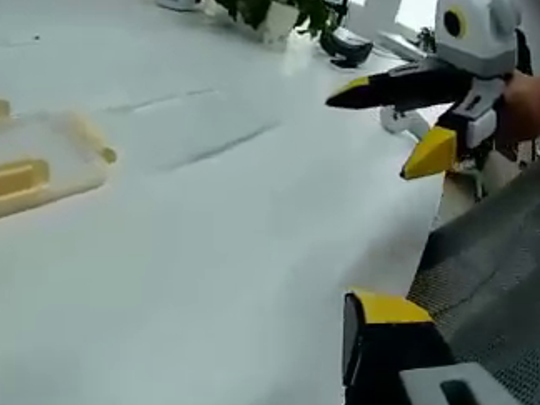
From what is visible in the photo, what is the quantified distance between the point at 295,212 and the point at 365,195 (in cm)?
11.5

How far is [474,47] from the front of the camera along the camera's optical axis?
243 mm

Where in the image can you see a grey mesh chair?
[522,264]

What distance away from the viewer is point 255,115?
455 millimetres

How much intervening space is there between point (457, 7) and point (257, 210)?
9.98 inches

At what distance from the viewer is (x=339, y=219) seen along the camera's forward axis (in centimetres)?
34.5

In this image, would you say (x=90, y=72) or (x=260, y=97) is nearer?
(x=90, y=72)

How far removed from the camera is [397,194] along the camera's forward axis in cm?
43.3

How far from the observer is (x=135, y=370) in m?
0.17

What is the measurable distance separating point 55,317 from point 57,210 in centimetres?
8.7

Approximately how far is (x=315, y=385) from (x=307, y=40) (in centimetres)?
109.0

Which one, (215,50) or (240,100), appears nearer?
(240,100)

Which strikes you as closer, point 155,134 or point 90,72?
point 155,134

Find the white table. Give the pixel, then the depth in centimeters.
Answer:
(189, 230), 25.9 centimeters

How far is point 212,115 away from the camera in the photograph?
412 mm

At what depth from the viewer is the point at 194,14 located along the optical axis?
2.850 ft

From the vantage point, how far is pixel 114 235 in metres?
0.23

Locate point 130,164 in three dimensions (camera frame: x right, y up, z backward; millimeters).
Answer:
(-120, 32, -289)

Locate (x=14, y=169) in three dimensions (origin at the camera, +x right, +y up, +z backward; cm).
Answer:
(-16.3, 1.6, -18.4)
